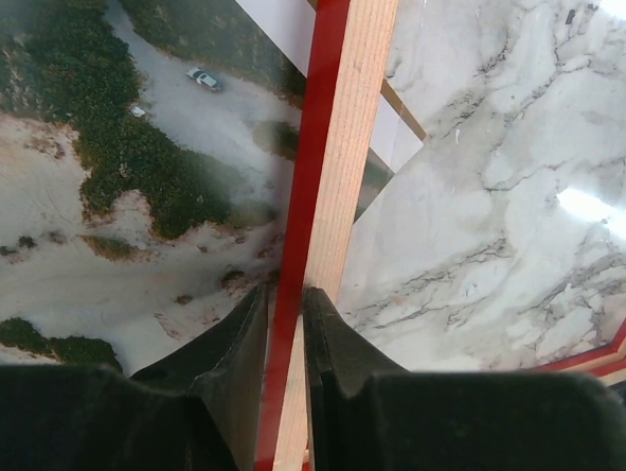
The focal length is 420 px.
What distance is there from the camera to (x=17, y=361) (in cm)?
13.3

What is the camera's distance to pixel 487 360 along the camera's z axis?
0.898 feet

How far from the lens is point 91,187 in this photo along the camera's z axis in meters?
0.121

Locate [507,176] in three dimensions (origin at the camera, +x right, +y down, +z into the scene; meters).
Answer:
(0.096, -0.029, 0.205)

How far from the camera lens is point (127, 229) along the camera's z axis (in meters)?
0.131

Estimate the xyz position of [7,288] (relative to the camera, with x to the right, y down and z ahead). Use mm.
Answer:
(-93, 16, 123)

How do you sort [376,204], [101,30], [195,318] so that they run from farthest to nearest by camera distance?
[376,204] → [195,318] → [101,30]

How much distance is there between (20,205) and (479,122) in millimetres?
174

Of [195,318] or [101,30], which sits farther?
[195,318]

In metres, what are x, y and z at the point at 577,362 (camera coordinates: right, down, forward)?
(0.210, 0.101, 0.327)

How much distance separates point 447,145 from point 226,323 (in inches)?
4.94

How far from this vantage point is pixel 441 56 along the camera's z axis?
160 mm

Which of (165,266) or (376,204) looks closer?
(165,266)

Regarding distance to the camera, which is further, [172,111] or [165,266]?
[165,266]

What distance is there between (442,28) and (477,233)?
0.337ft

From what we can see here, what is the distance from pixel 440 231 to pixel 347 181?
0.255 feet

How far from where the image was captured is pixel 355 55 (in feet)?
0.417

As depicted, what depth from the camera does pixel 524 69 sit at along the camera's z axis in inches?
7.10

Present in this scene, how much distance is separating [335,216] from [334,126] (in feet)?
0.101

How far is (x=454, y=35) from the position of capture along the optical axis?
15.8cm

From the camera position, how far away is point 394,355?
228mm

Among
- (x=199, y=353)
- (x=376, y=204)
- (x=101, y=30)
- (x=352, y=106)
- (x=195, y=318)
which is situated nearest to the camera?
(x=199, y=353)

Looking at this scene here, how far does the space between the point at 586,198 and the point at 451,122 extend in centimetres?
12.3
